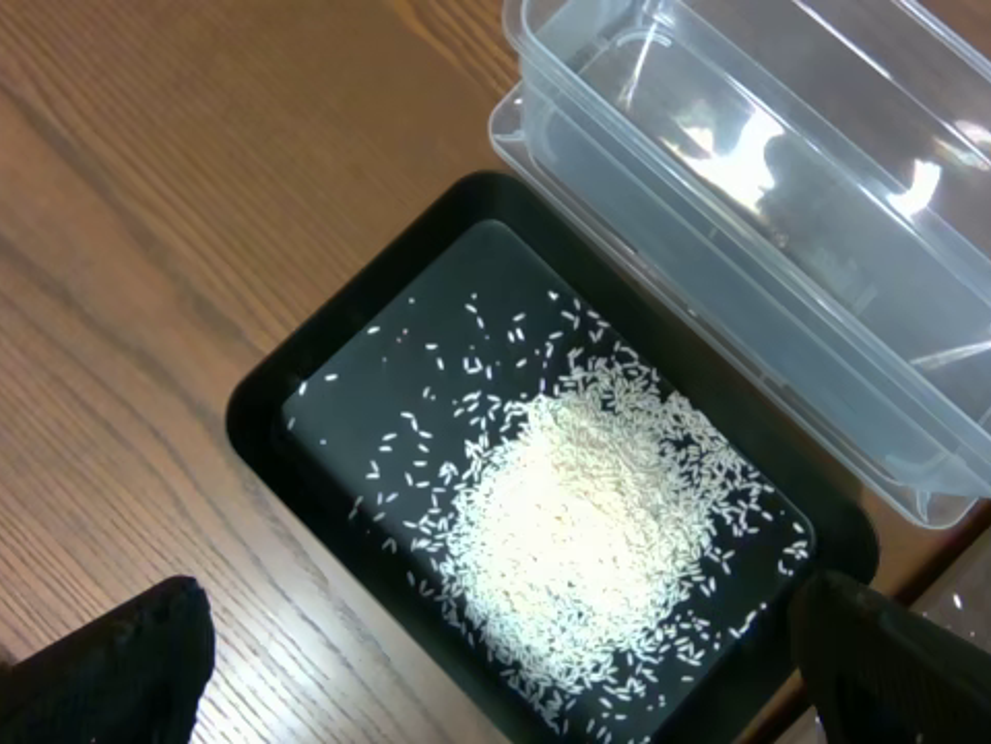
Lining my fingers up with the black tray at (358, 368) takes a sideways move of 7.2 centimetres to the left.
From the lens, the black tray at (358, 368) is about 34.4 centimetres away.
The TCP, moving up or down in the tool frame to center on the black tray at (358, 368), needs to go 7.7 centimetres down.
